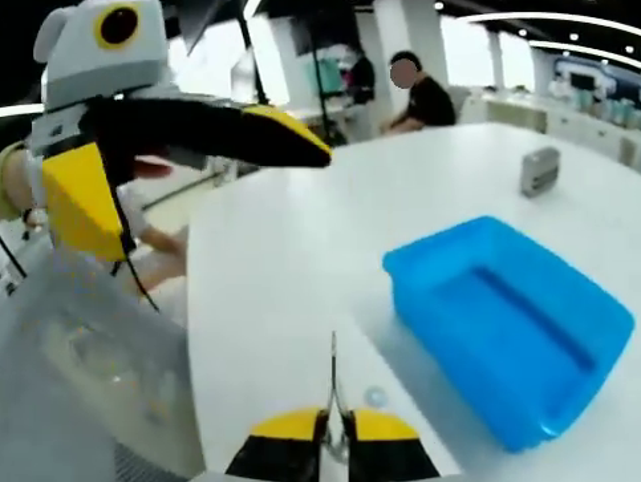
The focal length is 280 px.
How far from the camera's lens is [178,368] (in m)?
0.218

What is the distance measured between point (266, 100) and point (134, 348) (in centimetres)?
85.0

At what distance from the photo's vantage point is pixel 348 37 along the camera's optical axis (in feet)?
4.631

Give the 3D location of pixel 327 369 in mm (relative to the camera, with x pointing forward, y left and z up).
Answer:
(188, -4, -92)

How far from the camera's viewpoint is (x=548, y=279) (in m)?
0.166

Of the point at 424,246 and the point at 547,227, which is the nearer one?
the point at 424,246

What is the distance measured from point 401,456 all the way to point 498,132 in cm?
102.4

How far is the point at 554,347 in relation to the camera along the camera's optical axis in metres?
0.146

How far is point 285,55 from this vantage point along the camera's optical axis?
3.512 meters

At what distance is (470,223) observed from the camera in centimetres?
22.0

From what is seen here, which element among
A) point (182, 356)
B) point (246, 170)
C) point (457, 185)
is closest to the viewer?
point (182, 356)

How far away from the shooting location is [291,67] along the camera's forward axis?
3.625 metres

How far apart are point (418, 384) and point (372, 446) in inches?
4.45

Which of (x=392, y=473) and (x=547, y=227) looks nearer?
(x=392, y=473)

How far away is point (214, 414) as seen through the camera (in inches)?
6.55

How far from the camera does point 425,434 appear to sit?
0.424 ft

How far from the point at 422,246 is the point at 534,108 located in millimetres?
3058

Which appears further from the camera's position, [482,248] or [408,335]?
[482,248]

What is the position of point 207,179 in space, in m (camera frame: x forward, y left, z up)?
(4.007, 1.720, 0.962)

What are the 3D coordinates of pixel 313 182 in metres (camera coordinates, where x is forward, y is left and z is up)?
(0.544, 0.013, 0.115)

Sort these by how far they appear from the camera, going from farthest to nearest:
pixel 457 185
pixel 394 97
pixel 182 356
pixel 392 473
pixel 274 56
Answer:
pixel 394 97, pixel 274 56, pixel 457 185, pixel 182 356, pixel 392 473

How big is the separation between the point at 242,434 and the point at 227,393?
3.9 centimetres

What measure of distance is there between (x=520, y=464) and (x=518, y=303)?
0.136 meters
